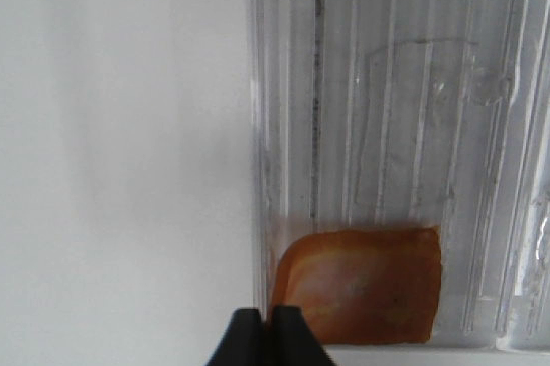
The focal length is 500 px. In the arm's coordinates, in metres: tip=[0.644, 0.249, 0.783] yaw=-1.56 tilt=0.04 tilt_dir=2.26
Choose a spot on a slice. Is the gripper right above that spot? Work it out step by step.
Slice: at (363, 287)
Going straight down, the gripper lands at: (264, 246)
Error right in the image ≈ 0.034 m
Error up in the image ≈ -0.011 m
Image right, in the arm's axes = (cos(yaw), sin(yaw)) = (cos(-1.56), sin(-1.56)) = (0.011, -1.000)
Image up, in the arm's axes = (-sin(yaw), cos(yaw)) = (1.000, 0.011)
Move = error right × image right + error up × image up = 0.034 × (0.011, -1.000) + (-0.011) × (1.000, 0.011) = (-0.011, -0.034) m
Goal = tip + move = (0.644, 0.249) + (-0.011, -0.034) = (0.633, 0.215) m
Length of the move = √((-0.011)² + (-0.034)²) = 0.036 m
Lined up (within 0.02 m)? 0.036 ≥ 0.02, so no
